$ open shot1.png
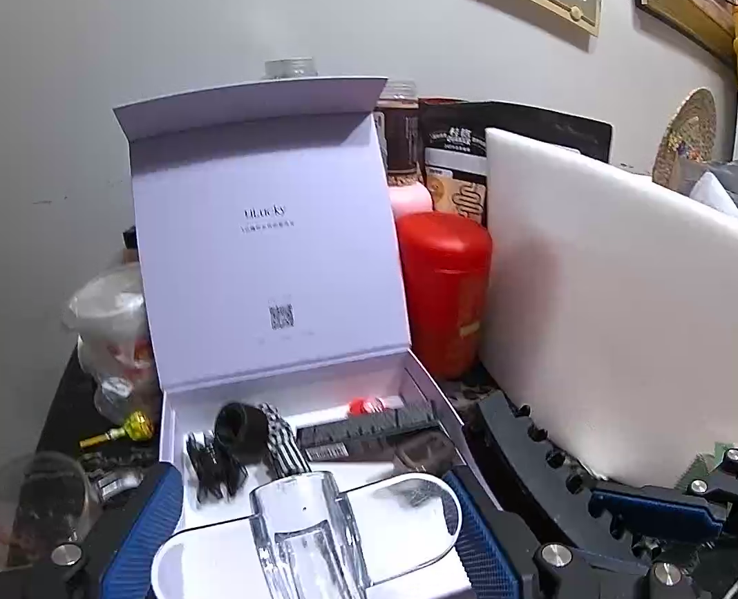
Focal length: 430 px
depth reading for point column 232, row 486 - 29.3 cm
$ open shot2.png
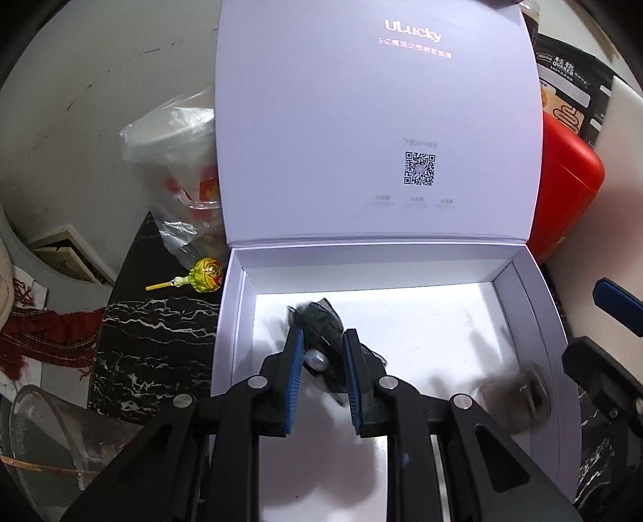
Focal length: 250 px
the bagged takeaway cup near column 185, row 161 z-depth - 11.7 cm
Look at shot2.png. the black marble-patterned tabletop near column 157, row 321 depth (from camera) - 17.5 cm
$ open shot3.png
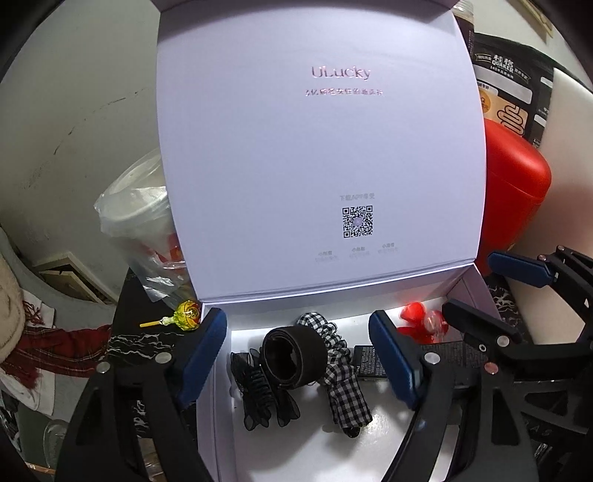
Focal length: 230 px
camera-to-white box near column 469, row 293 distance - 15.6 cm
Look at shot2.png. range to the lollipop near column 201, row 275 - 17.4 cm
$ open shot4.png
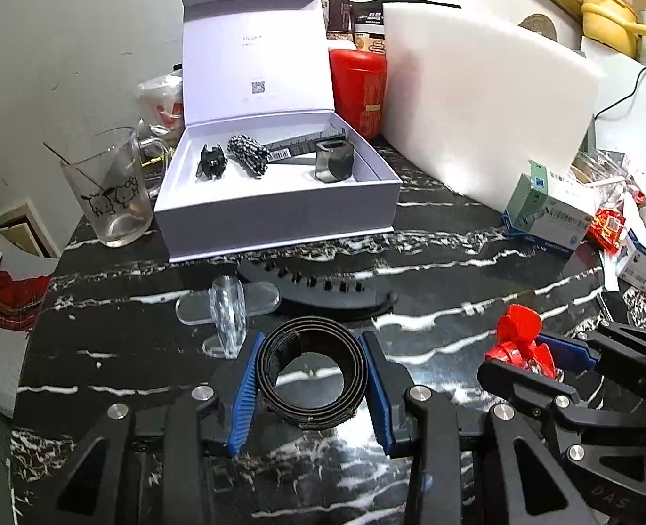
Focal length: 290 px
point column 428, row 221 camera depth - 31.3 cm
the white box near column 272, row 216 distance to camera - 24.6 cm
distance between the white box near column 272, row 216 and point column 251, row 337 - 15.4 cm
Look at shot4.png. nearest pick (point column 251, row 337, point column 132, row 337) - point column 251, row 337
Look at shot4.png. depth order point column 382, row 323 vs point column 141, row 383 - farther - point column 382, row 323
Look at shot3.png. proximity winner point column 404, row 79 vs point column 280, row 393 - point column 404, row 79
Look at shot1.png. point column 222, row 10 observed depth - 39.6 cm
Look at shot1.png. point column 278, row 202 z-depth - 35.2 cm
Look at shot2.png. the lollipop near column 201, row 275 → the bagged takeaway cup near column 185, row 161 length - 8.9 cm
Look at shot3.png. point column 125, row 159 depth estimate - 28.1 cm
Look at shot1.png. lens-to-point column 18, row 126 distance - 36.0 cm
